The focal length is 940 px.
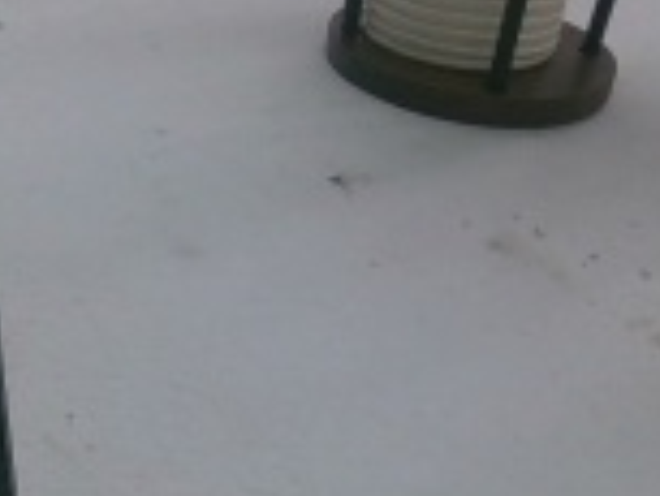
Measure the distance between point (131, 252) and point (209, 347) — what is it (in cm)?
4.1

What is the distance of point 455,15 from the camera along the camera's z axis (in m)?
0.326

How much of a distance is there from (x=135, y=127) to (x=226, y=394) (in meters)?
0.126

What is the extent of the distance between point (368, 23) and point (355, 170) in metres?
0.087

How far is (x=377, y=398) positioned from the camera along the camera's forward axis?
19.5 centimetres

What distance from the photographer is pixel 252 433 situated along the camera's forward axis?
0.181 metres

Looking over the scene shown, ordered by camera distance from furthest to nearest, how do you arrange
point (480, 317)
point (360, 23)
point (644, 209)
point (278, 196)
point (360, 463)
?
point (360, 23) > point (644, 209) > point (278, 196) > point (480, 317) > point (360, 463)

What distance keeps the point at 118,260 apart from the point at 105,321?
0.083 feet

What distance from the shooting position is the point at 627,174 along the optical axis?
1.013 feet

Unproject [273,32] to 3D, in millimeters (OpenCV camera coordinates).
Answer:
(-23, -84, 378)

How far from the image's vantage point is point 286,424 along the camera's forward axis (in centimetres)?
18.5

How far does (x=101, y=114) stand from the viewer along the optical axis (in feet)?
0.965

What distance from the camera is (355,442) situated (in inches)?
7.22

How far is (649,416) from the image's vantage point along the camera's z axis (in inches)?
8.01

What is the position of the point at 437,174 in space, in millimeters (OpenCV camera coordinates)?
(32, -22, 290)

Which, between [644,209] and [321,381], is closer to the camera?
[321,381]

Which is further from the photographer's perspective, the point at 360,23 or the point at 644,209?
the point at 360,23

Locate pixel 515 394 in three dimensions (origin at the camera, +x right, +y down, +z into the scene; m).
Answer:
(0.040, 0.032, 0.204)

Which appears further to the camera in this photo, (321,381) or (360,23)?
(360,23)

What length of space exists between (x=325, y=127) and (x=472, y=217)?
64mm

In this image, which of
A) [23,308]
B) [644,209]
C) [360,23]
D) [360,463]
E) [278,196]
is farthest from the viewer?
[360,23]

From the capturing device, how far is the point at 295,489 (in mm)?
170

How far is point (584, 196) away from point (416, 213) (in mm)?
58
